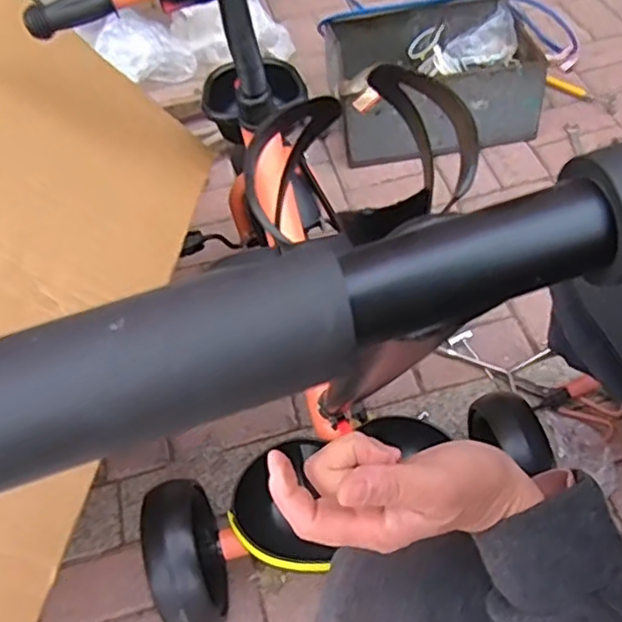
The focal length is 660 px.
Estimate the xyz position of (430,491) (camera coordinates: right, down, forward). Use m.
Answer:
(0.058, 0.087, 0.308)

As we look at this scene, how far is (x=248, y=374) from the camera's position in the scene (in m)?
0.12

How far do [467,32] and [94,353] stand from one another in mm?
1447

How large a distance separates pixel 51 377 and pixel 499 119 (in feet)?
4.21

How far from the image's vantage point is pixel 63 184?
715 millimetres

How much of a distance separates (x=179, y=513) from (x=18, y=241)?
339 mm

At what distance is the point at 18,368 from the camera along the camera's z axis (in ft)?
0.38

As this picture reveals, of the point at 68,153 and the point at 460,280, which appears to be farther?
the point at 68,153

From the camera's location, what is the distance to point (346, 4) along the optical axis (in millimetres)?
1707

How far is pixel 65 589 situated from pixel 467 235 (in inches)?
38.30

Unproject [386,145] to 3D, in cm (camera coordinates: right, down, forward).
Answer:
(14.9, -31.7, 128.5)

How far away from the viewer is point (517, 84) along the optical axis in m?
1.24

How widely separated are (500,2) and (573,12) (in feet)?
1.00

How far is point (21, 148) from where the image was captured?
68.9cm

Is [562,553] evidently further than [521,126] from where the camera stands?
No

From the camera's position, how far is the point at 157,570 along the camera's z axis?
72.7cm

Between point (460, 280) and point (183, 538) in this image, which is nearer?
point (460, 280)

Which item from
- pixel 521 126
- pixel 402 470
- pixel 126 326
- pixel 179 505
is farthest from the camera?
pixel 521 126

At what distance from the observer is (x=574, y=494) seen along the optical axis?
1.149 feet

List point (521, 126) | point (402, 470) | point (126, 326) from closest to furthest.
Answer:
point (126, 326)
point (402, 470)
point (521, 126)

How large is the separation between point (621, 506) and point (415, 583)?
597 millimetres

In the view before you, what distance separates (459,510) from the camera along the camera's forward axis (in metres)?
0.32

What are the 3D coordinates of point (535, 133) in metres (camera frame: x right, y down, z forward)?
(0.454, -0.357, 1.318)
